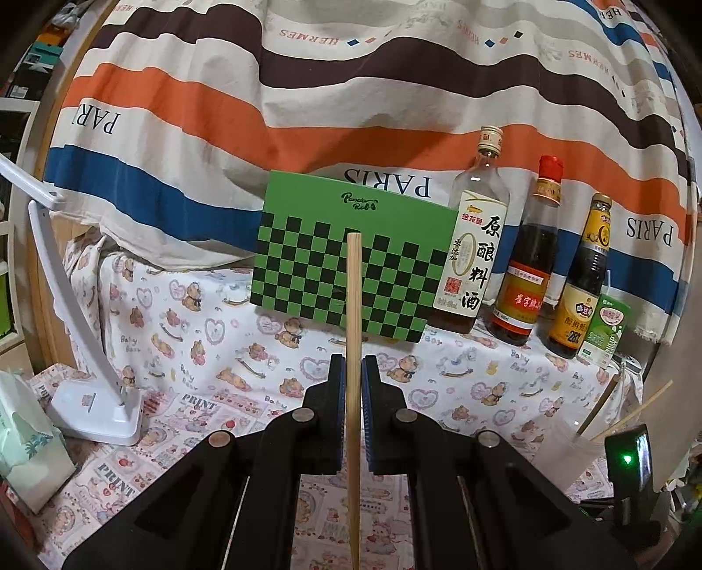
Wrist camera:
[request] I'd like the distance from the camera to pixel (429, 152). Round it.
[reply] approx. 0.33 meters
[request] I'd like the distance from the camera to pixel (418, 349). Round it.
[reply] approx. 0.28 meters
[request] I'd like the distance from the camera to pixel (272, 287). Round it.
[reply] approx. 0.25 meters
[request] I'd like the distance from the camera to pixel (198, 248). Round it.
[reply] approx. 0.31 meters
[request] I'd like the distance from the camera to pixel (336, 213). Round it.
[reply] approx. 0.23 meters
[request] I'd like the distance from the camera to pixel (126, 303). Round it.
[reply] approx. 0.30 meters
